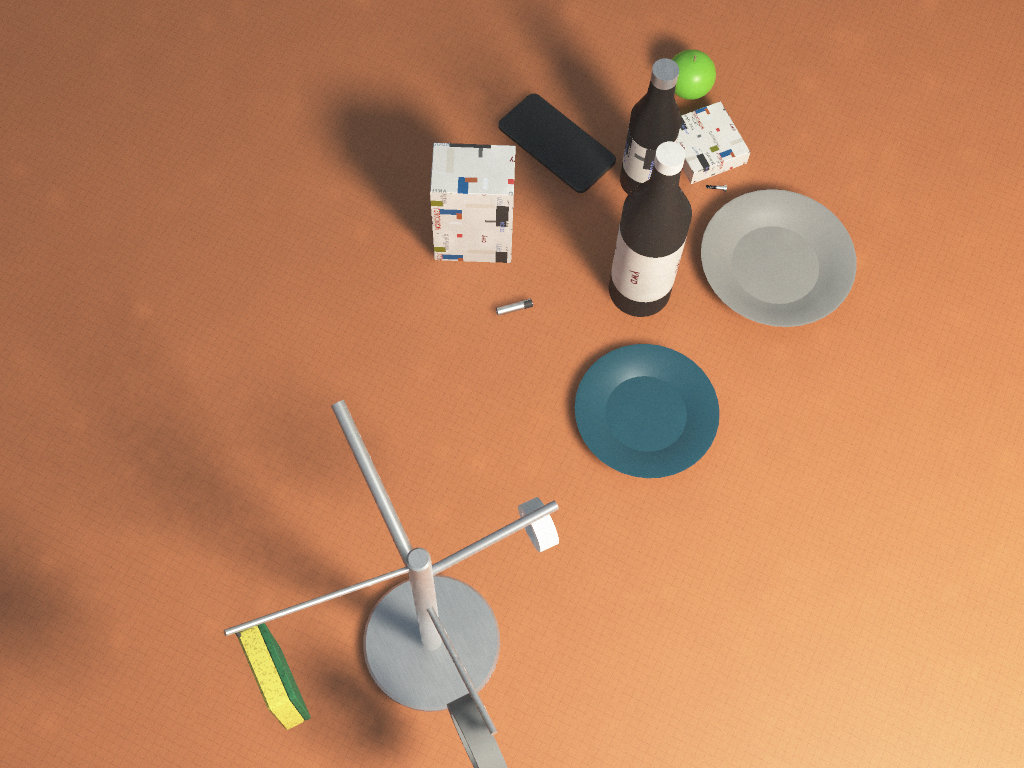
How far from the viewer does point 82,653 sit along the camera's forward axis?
1.476 metres

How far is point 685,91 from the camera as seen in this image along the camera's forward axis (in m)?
1.737

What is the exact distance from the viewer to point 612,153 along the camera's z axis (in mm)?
1731

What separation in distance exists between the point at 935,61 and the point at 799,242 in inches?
13.57

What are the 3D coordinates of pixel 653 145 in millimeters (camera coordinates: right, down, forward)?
(166, -280, 1598)

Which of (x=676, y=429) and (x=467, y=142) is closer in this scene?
(x=676, y=429)

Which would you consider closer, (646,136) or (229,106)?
(646,136)

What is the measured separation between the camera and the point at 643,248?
4.911ft

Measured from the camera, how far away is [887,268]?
5.515 feet

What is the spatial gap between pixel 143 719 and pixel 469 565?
0.385 meters

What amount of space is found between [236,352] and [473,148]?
37.3cm

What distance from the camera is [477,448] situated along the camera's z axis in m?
1.578

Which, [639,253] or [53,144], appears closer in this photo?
[639,253]

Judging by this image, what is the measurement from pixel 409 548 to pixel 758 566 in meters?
0.459

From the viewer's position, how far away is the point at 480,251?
1649mm

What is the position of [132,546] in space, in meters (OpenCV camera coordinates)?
(-0.425, 0.182, 1.524)

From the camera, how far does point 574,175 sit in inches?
67.54
